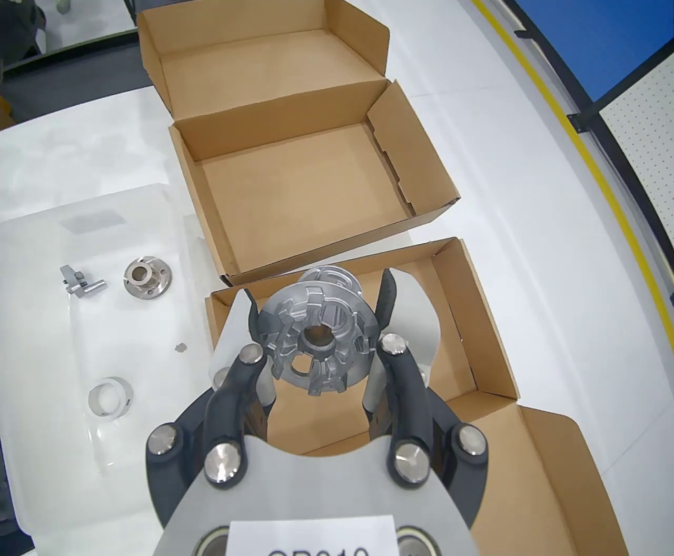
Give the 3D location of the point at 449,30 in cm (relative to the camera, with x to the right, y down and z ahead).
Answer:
(61.3, -122.1, 109.9)

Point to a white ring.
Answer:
[109,400]

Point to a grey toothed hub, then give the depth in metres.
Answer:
(318, 344), 0.117 metres

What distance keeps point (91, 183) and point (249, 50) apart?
1.080 ft

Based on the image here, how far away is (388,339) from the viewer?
0.090 metres

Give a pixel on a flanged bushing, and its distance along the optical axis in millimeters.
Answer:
(148, 277), 307 millimeters

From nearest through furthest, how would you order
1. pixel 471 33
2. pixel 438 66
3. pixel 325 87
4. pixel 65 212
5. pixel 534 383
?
pixel 65 212 < pixel 325 87 < pixel 534 383 < pixel 438 66 < pixel 471 33

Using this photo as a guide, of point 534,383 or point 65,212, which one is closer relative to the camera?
point 65,212

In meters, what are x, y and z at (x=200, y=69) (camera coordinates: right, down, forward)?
(-0.189, -0.325, 0.365)

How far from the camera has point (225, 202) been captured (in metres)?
0.359

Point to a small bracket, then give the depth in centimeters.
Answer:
[78, 281], 30.0 centimeters

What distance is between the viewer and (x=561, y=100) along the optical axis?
1.238 metres

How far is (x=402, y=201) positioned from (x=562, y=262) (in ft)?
2.119

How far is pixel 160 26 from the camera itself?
0.366 m

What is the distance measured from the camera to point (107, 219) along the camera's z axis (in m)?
0.283

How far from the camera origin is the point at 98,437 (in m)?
0.278

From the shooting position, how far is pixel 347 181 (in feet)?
1.281

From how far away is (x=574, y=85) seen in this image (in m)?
1.159

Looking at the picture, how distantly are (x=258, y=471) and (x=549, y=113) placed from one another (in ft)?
6.121

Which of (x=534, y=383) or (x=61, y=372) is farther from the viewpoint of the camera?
(x=534, y=383)

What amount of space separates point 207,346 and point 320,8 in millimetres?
607
